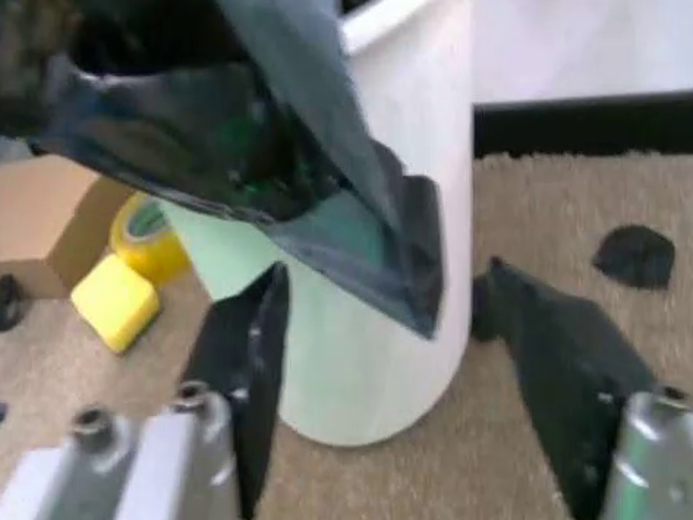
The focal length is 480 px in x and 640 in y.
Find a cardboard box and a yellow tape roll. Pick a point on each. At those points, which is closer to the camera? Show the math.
Cardboard box: pixel (32, 220), depth ≈ 66.3 cm
Yellow tape roll: pixel (144, 239), depth ≈ 58.8 cm
Comparison: 58.8 < 66.3
Closer to the camera: yellow tape roll
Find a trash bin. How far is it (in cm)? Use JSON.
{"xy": [365, 375], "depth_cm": 33.6}
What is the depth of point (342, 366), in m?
0.33
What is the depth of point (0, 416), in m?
0.55
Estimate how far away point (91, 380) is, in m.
0.54
